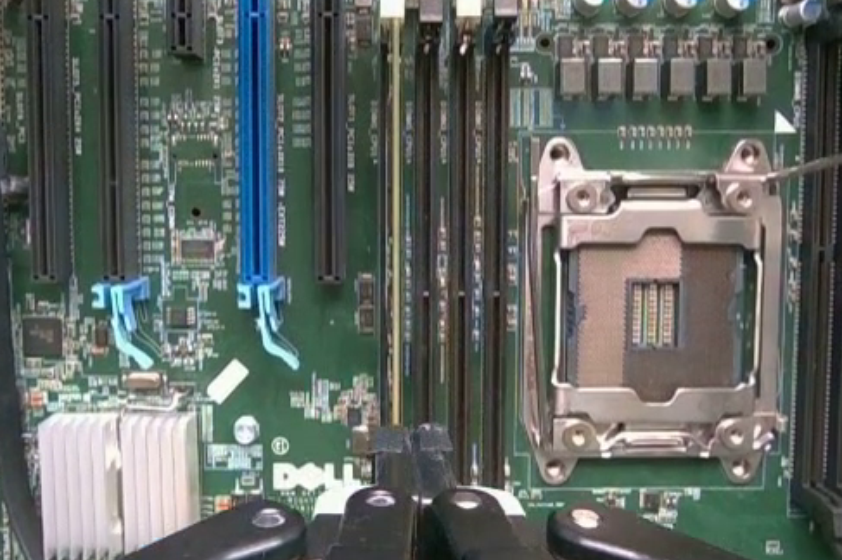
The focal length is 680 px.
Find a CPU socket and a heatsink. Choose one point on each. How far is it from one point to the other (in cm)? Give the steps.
CPU socket: pixel (656, 265), depth ~ 19.8 cm
Heatsink: pixel (118, 474), depth ~ 19.8 cm
Difference across the image ~ 16.9 cm
Depth difference = 19.8 - 19.8 = 0.0 cm
Straight-line distance = sqrt(difference across the image**2 + depth difference**2) = sqrt(16.9**2 + 0.0**2) = 16.9 cm
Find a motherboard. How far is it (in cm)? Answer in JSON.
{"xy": [401, 118], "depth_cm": 19.8}
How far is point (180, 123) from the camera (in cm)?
20.1
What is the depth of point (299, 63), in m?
0.199
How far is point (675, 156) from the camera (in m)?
0.200
